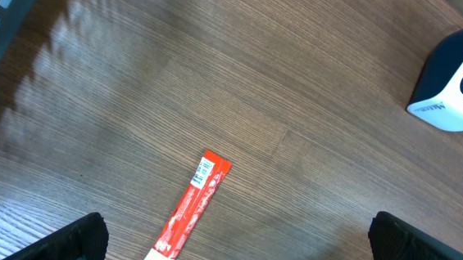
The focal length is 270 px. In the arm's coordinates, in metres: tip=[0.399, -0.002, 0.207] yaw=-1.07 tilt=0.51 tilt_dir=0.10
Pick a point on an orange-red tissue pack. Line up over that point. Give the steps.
Orange-red tissue pack: pixel (215, 166)
Spot straight below the gripper: (198, 163)
Gap right in the picture ≈ 0.020 m
Gap up in the picture ≈ -0.003 m
Picture right, in the arm's axes = (cos(yaw), sin(yaw)) = (cos(-1.07), sin(-1.07)) = (0.480, -0.877)
Picture up, in the arm's axes = (-sin(yaw), cos(yaw)) = (0.877, 0.480)
Move = gap right * picture right + gap up * picture up = 0.020 * (0.480, -0.877) + (-0.003) * (0.877, 0.480) = (0.007, -0.019) m
Goal = tip + move = (0.399, -0.002) + (0.007, -0.019) = (0.406, -0.021) m
Distance to move = sqrt(0.007^2 + (-0.019)^2) = 0.02025 m
Lined up already (within 0.02 m)? 0.02025 >= 0.02, so no
